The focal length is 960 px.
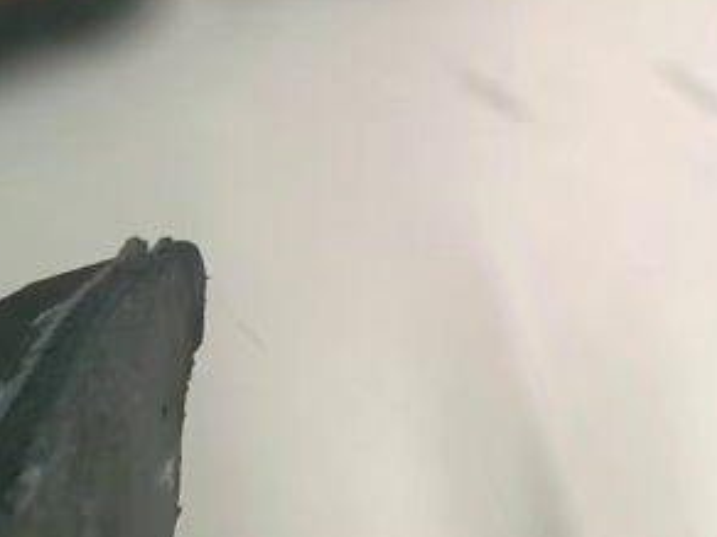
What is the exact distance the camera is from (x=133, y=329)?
0.271 feet

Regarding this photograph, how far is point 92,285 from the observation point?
0.083m

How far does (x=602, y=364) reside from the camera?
0.170 metres

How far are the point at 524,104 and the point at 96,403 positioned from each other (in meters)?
0.154

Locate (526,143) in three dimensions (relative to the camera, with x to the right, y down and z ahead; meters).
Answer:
(0.036, -0.027, 0.203)

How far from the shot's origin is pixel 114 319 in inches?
3.07

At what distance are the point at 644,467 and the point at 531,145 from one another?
74 mm

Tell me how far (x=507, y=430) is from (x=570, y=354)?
19 millimetres

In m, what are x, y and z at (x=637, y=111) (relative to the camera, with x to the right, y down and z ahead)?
(0.062, -0.035, 0.210)

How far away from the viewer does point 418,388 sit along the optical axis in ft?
0.550

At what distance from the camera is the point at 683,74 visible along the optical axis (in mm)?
217

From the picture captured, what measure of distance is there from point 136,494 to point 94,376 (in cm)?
1.4

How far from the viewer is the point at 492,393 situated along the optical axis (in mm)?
167

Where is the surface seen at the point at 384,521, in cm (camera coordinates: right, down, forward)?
(0.4, 3.8, 15.4)

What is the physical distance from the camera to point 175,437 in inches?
3.80

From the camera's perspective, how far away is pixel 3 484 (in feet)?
0.200
